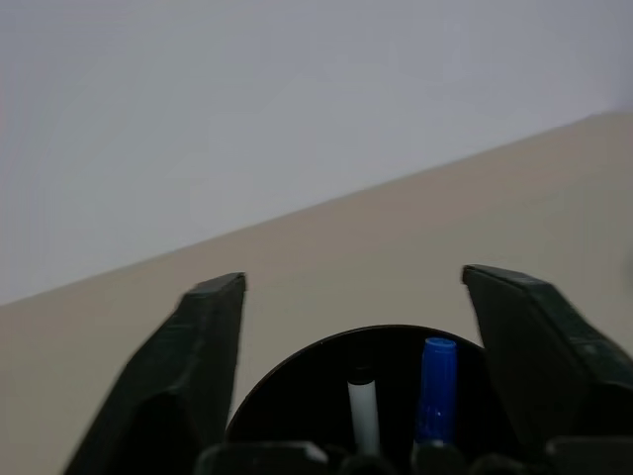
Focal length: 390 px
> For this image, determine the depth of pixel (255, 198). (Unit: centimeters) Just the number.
57.2
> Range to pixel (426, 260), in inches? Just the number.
14.7
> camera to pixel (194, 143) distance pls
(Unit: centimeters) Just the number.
52.3
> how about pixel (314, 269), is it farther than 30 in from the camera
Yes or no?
No
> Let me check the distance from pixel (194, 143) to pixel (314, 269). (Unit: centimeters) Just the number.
25.6
